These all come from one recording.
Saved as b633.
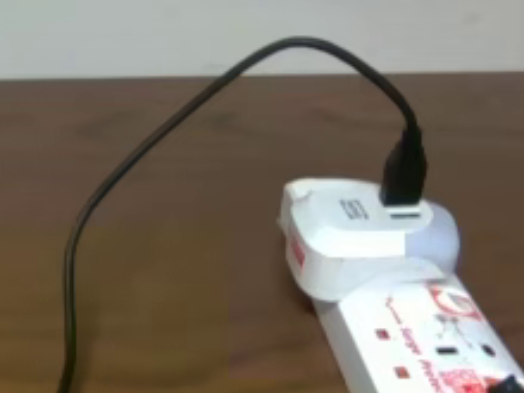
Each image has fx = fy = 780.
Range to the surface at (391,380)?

31.2 cm

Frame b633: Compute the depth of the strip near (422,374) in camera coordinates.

31.5 cm

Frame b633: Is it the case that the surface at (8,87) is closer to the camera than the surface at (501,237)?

no

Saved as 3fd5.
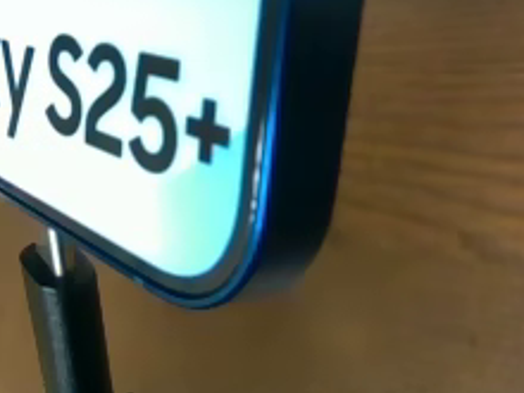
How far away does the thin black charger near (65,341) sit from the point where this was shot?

8.0 cm

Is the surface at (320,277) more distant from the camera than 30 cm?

yes

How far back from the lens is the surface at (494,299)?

37.1 cm

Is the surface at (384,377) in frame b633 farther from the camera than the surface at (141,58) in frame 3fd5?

yes

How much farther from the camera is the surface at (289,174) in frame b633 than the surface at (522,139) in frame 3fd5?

11.5 cm

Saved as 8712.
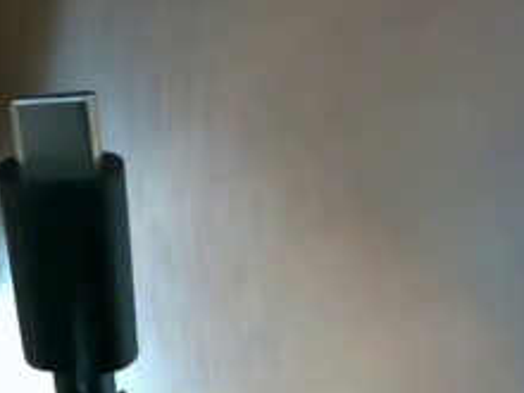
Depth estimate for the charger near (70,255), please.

7.7 cm

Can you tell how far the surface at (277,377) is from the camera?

15.6 cm

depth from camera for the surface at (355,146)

11.9 cm

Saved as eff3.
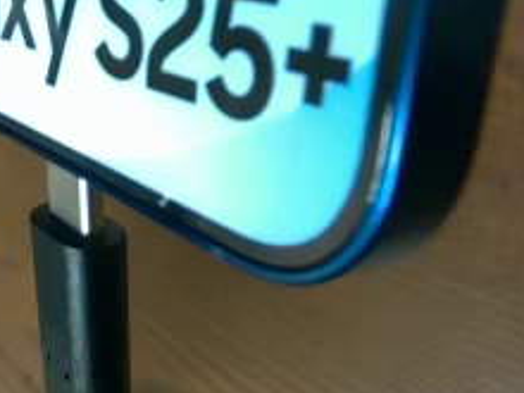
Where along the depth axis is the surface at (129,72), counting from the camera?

5.8 cm

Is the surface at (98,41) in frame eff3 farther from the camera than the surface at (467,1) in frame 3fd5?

no

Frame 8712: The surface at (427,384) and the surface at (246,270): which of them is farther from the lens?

the surface at (427,384)

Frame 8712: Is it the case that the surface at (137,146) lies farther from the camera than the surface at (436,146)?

no

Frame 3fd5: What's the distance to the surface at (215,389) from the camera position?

46.8 cm

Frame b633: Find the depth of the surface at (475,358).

32.6 cm

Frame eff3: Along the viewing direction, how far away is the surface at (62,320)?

8.1 cm

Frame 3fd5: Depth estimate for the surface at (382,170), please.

42.8 cm

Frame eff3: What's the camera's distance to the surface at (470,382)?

31.9 cm

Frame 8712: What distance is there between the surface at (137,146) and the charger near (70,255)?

2.4 cm

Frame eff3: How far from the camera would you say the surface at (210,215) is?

5.4 cm

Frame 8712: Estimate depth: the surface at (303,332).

14.9 cm

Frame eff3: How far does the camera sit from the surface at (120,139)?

6.0 cm

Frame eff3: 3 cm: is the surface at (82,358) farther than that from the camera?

yes

